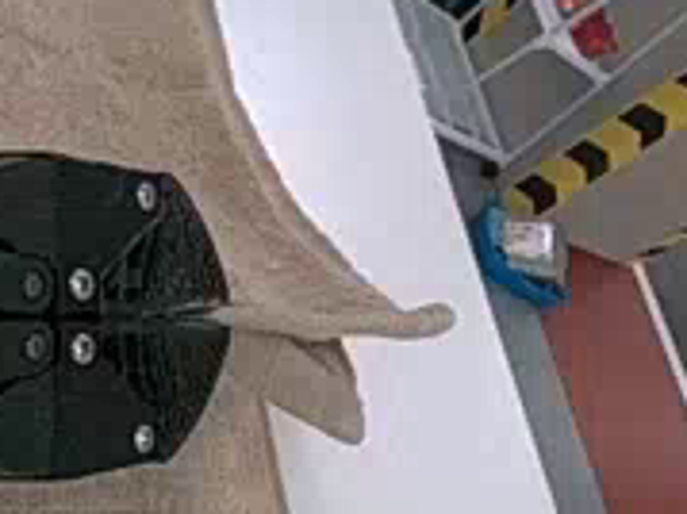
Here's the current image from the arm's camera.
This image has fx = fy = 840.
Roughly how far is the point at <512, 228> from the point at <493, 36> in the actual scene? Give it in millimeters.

about 733 mm

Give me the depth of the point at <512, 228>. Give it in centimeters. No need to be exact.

about 225 cm

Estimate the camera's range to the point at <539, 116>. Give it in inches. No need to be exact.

about 96 in

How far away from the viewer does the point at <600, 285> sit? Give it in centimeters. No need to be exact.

about 286 cm

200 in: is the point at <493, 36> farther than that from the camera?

no

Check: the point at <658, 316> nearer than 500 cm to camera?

yes

